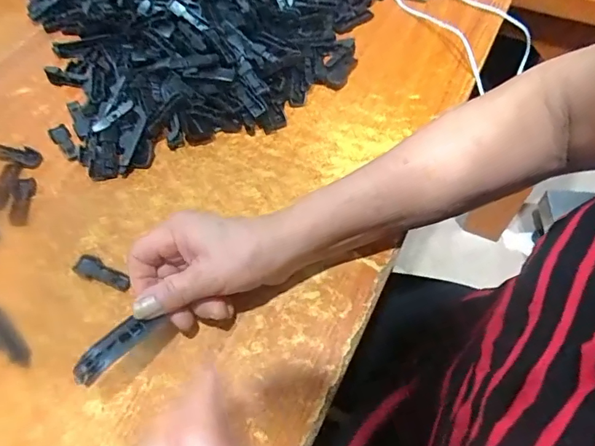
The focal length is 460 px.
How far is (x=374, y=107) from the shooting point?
479 mm

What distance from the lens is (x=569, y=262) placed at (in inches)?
9.06

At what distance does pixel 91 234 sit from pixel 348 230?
0.759 feet

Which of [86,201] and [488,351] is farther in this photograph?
[86,201]

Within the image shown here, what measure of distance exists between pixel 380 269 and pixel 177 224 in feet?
0.547

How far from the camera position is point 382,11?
1.858 ft

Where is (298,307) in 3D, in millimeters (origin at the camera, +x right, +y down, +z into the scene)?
(1, 67, 366)

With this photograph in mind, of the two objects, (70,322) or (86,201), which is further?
(86,201)

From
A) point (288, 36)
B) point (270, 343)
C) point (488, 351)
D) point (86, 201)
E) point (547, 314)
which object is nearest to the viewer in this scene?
point (547, 314)

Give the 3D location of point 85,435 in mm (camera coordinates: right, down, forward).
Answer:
(-148, 149, 323)

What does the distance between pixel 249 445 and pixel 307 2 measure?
0.466 meters

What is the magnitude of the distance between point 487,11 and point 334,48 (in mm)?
204

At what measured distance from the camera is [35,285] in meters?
0.387

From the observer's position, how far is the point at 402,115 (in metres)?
0.473

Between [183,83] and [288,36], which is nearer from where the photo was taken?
[183,83]

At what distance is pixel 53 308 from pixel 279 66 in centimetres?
30.8

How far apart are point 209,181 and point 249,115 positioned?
80mm

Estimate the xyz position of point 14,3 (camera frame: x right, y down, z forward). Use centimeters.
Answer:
(-37.1, -28.7, 60.4)

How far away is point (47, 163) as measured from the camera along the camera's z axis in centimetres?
45.8

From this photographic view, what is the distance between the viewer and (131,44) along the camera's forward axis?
51.2 centimetres

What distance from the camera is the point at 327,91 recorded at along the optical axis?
0.497 metres

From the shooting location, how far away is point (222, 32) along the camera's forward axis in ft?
1.625

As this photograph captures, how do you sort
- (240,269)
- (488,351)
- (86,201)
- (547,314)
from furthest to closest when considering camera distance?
(86,201), (240,269), (488,351), (547,314)
